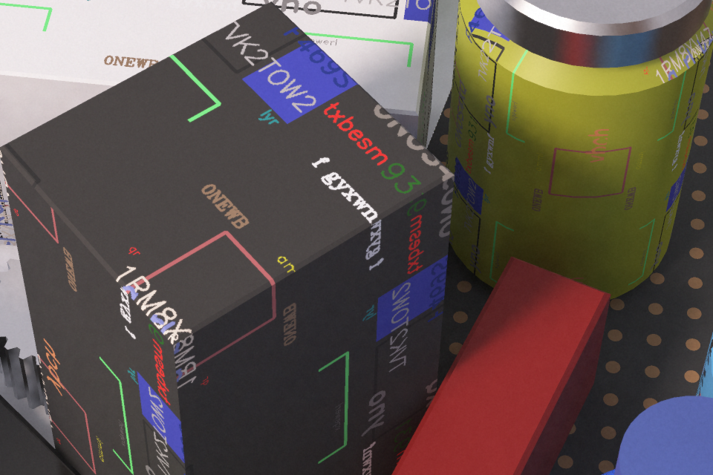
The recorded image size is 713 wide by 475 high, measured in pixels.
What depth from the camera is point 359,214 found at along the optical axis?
423mm

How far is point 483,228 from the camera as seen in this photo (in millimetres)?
543

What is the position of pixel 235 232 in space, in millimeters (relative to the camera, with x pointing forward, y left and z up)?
(419, 25, 1)

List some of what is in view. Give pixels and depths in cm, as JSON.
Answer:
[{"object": "box", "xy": [232, 265], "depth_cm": 41.4}]

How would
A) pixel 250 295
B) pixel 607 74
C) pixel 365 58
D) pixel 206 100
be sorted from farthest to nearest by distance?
pixel 365 58 > pixel 607 74 > pixel 206 100 > pixel 250 295

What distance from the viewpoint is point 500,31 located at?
0.489 m

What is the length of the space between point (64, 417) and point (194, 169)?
0.102 meters

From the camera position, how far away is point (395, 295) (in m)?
0.449

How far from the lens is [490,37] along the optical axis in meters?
0.495

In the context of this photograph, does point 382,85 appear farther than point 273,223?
Yes

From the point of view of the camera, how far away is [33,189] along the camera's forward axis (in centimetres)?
42.7

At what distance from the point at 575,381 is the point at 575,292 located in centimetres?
2.3

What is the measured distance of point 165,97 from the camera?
0.442 metres

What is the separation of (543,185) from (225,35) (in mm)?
104

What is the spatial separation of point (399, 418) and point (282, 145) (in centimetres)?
9.1

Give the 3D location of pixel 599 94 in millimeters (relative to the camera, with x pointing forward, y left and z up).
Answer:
(487, -59, 34)

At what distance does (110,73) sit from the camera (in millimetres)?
513
